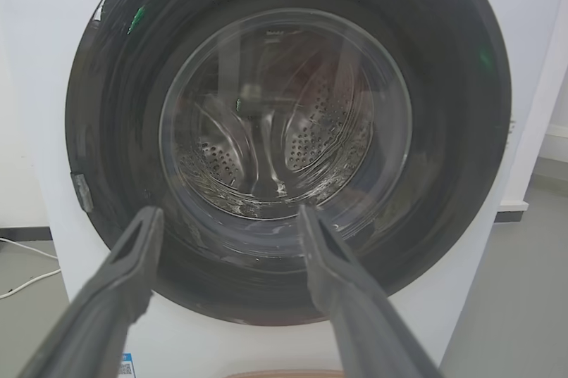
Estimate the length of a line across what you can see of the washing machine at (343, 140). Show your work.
True size ≈ 55.1 cm
Edges: (40, 180), (511, 119)
Size in the image = √((511 − 40)² + (180 − 119)²) = 475 px
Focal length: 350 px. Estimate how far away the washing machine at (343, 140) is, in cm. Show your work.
Depth = focal length × true size ÷ size in the image = 350 × 55.1 ÷ 475 = 40.6 cm
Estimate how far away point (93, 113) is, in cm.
36.5
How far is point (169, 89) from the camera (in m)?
0.394
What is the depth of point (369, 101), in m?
0.435
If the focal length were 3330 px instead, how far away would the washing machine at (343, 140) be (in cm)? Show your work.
Depth = focal length × true size ÷ size in the image = 3330 × 55.1 ÷ 475 = 386.3 cm
